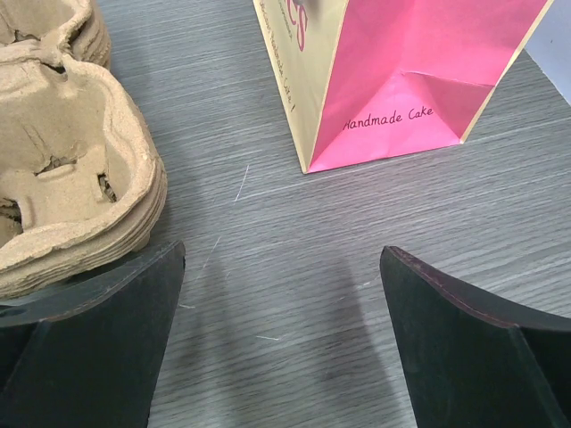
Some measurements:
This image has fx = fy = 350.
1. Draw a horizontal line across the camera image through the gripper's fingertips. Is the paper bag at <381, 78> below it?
No.
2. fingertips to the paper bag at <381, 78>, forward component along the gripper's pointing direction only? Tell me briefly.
About 8.1 cm.
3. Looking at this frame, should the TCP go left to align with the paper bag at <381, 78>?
No
